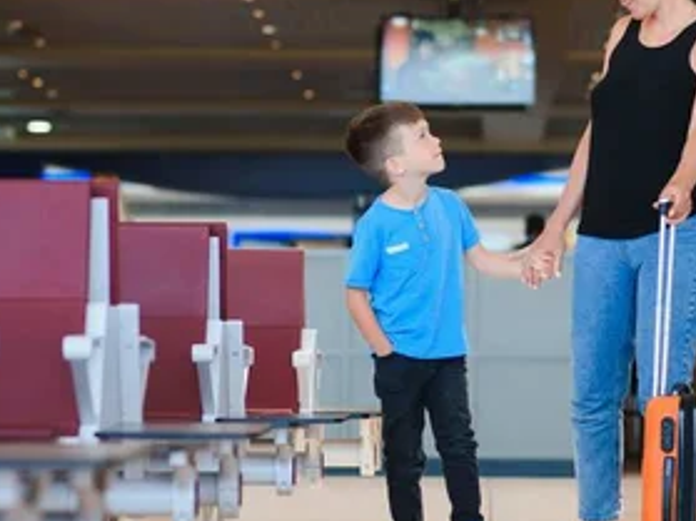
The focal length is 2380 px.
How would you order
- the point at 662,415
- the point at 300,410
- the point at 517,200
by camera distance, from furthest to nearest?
the point at 517,200 > the point at 300,410 > the point at 662,415

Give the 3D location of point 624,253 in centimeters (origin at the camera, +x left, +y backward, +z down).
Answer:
(-73, -629, -2)

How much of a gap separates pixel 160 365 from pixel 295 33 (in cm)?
1171

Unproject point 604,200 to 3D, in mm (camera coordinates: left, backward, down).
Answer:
(-686, -6343, -160)

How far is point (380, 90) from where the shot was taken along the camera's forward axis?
1613cm

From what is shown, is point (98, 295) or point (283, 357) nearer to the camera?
point (98, 295)

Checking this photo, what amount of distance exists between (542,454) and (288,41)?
242 inches

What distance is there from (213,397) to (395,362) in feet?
4.28

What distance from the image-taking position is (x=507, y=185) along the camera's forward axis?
29.0 m

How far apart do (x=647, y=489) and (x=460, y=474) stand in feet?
3.13

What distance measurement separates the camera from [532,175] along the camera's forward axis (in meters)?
27.7

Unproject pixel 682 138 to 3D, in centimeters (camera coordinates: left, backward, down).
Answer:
(-89, -632, -33)

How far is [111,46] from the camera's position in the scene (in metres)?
20.6

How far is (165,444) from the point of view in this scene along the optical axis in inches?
199

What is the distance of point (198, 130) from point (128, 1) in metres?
9.30

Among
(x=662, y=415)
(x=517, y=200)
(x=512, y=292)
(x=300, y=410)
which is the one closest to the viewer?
(x=662, y=415)

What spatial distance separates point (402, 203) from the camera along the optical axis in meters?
6.75

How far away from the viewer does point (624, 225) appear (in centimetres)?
629

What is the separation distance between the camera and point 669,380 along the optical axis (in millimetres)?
6126

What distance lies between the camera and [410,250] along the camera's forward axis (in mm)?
6669

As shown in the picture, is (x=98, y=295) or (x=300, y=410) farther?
(x=300, y=410)

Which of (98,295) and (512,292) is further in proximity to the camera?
(512,292)

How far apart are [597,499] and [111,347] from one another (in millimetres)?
1362
